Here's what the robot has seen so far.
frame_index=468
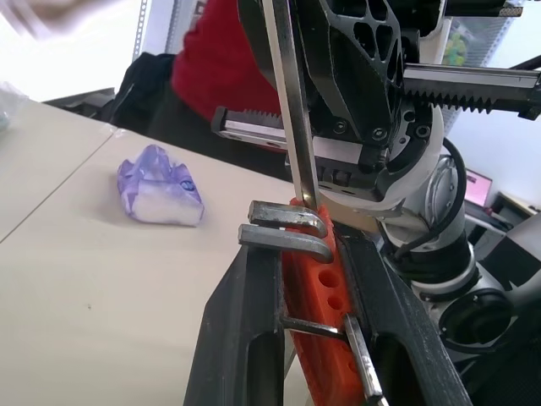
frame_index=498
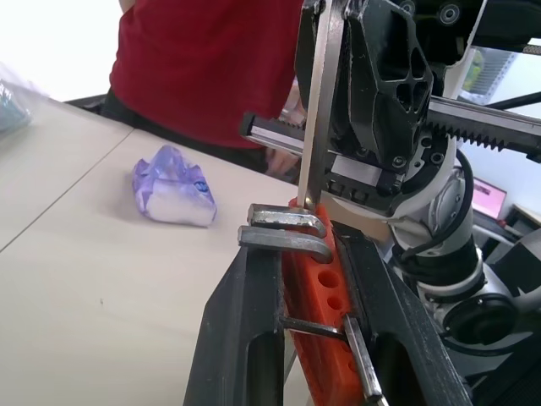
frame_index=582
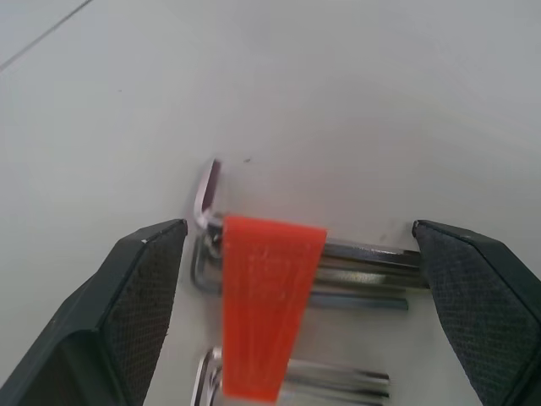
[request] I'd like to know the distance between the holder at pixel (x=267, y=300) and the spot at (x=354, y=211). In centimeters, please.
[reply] 4.0
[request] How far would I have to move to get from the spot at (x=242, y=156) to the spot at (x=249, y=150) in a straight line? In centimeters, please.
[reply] 0.3
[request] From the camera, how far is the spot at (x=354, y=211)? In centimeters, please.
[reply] 10.3
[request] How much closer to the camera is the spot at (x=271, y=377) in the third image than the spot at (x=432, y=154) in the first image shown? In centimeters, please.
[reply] 4.5
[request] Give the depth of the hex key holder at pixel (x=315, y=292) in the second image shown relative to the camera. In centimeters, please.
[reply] 7.0
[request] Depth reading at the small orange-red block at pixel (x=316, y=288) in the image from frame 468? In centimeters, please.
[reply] 7.1
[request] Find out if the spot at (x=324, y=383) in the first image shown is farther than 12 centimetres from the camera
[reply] no
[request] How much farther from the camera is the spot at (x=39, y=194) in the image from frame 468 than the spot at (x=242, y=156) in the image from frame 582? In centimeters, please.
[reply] 26.0
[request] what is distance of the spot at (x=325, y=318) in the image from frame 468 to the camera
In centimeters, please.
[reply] 6.7
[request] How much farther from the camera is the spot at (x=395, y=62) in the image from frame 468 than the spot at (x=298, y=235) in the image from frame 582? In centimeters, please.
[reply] 2.0
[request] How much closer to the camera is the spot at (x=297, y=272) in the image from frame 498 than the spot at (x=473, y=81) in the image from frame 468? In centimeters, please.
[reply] 3.0
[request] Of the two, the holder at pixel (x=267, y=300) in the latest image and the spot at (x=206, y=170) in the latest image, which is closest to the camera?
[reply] holder at pixel (x=267, y=300) in the latest image
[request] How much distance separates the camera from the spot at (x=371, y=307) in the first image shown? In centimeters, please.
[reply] 6.3
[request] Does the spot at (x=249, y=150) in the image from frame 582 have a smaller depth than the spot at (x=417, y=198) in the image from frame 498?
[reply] yes
